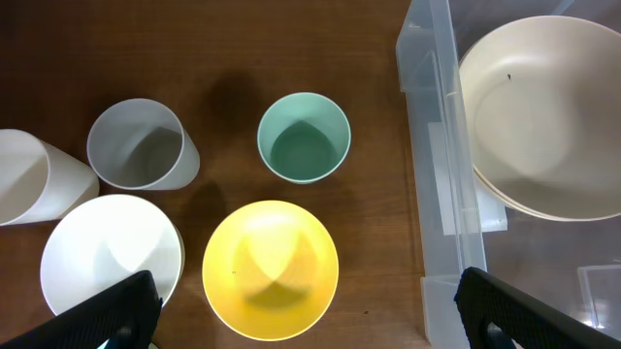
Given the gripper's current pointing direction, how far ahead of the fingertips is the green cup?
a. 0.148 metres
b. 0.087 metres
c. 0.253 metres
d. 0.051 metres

c.

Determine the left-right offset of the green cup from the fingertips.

left: 0.006 metres

